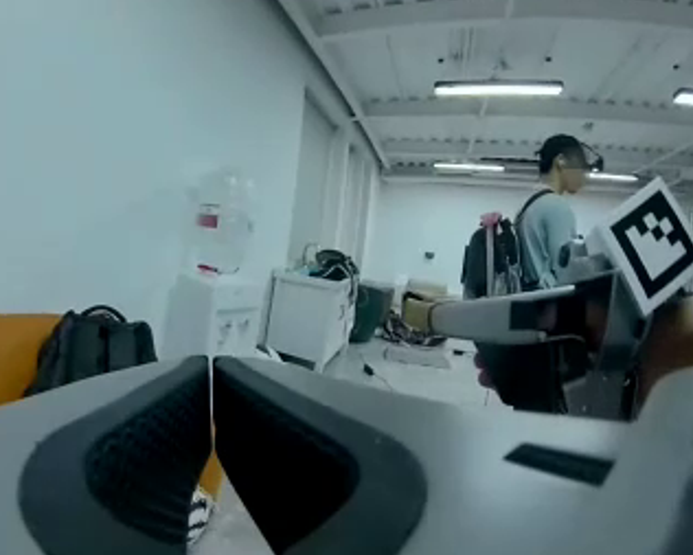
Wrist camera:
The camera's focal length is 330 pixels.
How far away does the point at (417, 51) sit from the point where this was shot?
2.55 m
Estimate how far the point at (501, 382) lies from the point at (417, 51) in the physical scene.
3.07 m
Depth estimate for the point at (128, 91), please.
0.85 m
